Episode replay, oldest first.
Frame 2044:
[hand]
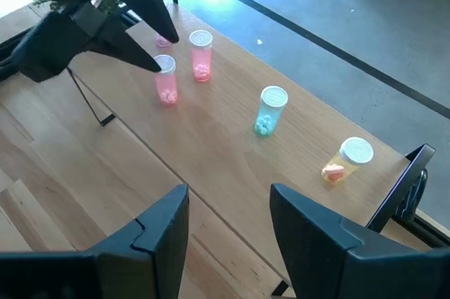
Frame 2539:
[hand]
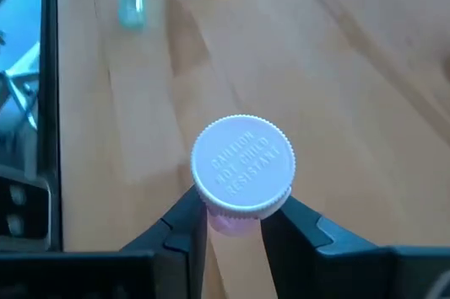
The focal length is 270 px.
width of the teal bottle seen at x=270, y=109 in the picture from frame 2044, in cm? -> 2.3 centimeters.
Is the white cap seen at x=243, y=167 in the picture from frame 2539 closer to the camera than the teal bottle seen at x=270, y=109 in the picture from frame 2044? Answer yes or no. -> Yes.
